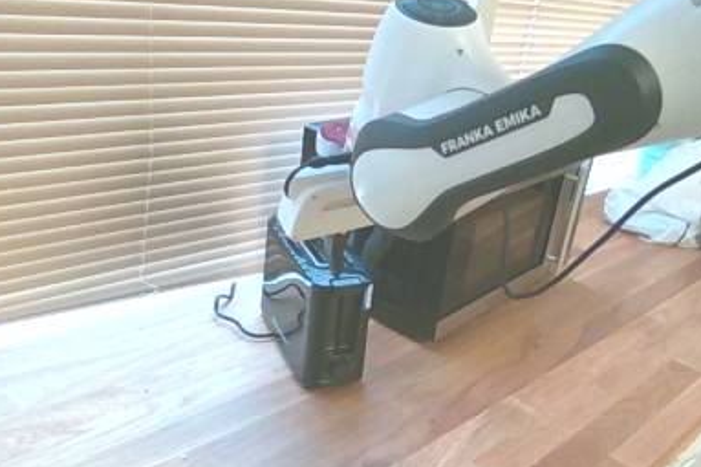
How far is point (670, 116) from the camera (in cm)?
42.9
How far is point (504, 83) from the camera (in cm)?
59.7
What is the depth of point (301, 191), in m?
0.685
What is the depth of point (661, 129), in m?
0.435
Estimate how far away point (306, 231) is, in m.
0.722
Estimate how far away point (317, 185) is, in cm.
68.1
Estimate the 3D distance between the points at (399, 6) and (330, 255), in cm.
30.0
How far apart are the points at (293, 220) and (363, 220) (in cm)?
8.1
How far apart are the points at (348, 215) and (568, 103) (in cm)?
33.7
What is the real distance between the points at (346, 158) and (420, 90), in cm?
11.5
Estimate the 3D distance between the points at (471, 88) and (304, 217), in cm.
21.0
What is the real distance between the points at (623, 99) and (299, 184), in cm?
34.8
